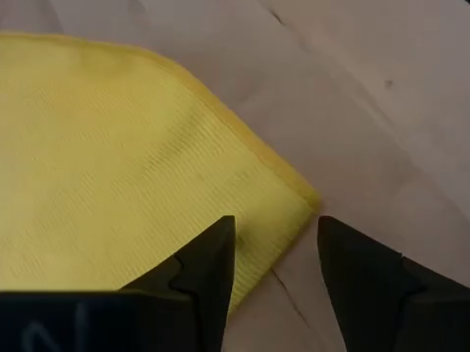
Would the gripper have to move left or right to meet the yellow towel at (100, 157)? left
In the approach direction, what's the distance between the fingertips and the yellow towel? In centimeters, please. 4.0 centimeters
in gripper frame, up/down to the yellow towel? In centimeters, please. 1.6 centimeters up
